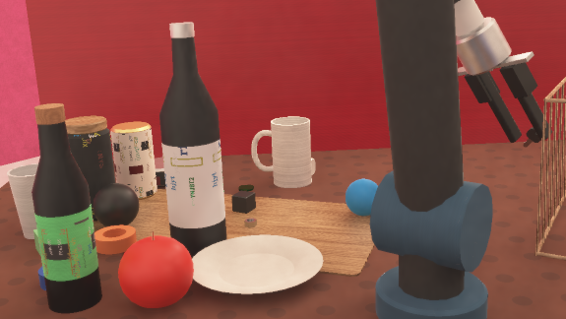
### How much distance separates the camera from the mug located at (287,152) in centimeters? Use a full sentence.
The camera's distance to the mug located at (287,152) comes out to 109.1 cm.

### Compared with the cube located at (243,202), is the spot at pixel (44,213) farther from the camera?
no

### Determine whether the ball located at (360,196) is located at a distance greater than 200 cm from the camera.
no

### Estimate the distance from the camera to the spot at pixel (213,157). (Unit: centimeters) Answer in a sentence.
Seen from the camera, the spot at pixel (213,157) lies at a depth of 82.6 cm.

### 200 cm: is the spot at pixel (147,186) farther than that from the camera?
no

### Which one is farther, camera-wise: the spot at pixel (446,178) or the spot at pixel (55,79)? Answer in a sentence.
Comparing the spot at pixel (446,178) with the spot at pixel (55,79), the object at greater depth is the spot at pixel (55,79).

### Camera distance of the spot at pixel (123,275) in centimeters? Answer in a sentence.
In this image, the depth of the spot at pixel (123,275) is roughly 70.1 cm.

### Any idea how far the cube located at (243,202) is from the spot at pixel (213,157) in centimeters? Answer in a sentence.
The Euclidean distance from the cube located at (243,202) to the spot at pixel (213,157) measures 17.9 cm.

